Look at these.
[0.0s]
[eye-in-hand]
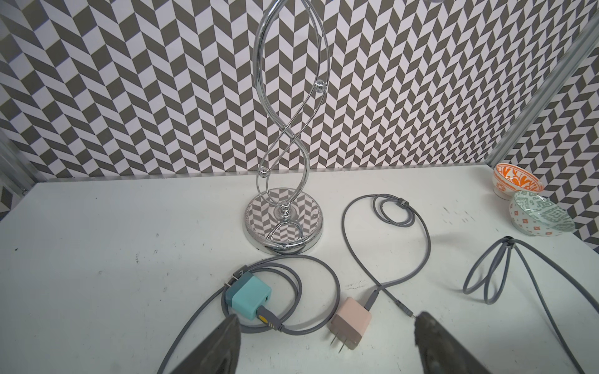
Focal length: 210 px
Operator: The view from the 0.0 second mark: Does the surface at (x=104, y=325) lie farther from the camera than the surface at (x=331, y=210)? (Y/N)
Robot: N
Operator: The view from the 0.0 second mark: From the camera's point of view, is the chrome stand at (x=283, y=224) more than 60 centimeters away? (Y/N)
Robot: N
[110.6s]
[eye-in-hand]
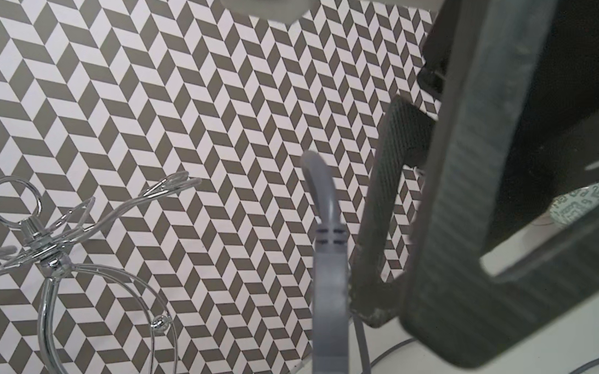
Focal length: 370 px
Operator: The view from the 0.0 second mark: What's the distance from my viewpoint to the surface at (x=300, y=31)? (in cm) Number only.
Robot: 35.2
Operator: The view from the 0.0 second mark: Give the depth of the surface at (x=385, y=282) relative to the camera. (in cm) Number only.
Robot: 35.4
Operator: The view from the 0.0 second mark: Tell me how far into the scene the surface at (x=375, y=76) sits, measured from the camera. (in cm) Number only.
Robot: 43.0
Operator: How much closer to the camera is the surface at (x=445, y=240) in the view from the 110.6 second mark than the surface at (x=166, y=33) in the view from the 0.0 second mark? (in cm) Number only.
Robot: 24.9
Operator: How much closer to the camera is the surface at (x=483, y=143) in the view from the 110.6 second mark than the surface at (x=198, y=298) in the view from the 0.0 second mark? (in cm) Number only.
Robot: 23.2
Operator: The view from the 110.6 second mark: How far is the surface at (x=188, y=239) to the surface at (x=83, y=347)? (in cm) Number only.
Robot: 17.1
